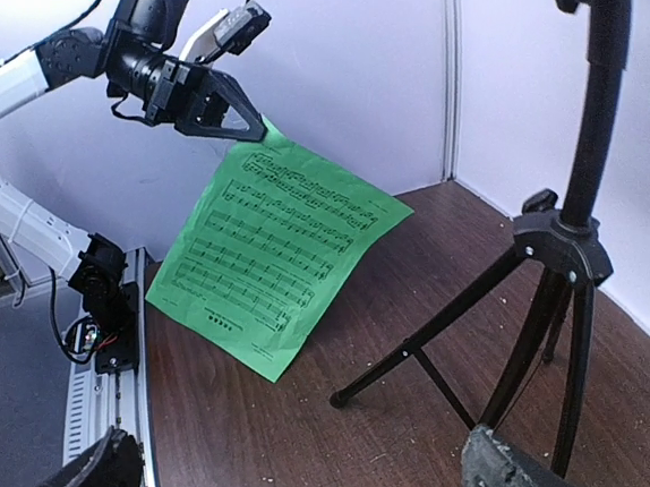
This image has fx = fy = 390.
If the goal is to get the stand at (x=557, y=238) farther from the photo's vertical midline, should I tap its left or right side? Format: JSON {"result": "left"}
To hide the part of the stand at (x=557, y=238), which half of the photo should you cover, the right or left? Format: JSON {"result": "right"}
